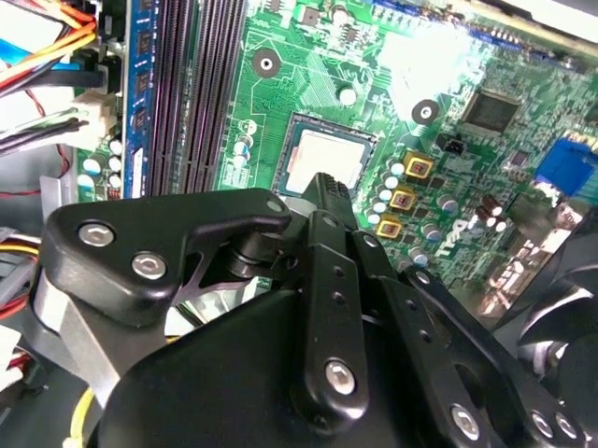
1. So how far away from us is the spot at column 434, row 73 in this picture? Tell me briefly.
Estimated at 161mm.
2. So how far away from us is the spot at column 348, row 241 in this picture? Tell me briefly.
Estimated at 124mm.
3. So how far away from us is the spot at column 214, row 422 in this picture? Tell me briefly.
Estimated at 54mm.
